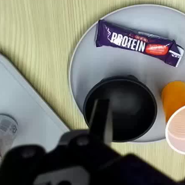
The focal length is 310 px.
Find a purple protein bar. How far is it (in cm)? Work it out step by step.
Pixel: (138, 43)
Edge pixels: (96, 32), (182, 54)
Apparent size = √((182 − 96)² + (54 − 32)²) = 89 px
Actual size ≈ 15.0 cm
Depth = focal length × actual size ÷ apparent size = 310 × 15.0 ÷ 89 = 52.2 cm
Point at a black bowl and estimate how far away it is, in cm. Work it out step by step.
Pixel: (127, 112)
Edge pixels: (92, 88), (151, 126)
Apparent size = √((151 − 92)² + (126 − 88)²) = 70 px
Actual size ≈ 11.9 cm
Depth = focal length × actual size ÷ apparent size = 310 × 11.9 ÷ 70 = 52.7 cm
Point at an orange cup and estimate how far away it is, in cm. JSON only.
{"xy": [178, 95], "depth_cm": 51.6}
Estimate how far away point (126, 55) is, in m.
0.54
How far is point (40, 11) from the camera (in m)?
0.50
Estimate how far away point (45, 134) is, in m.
0.58
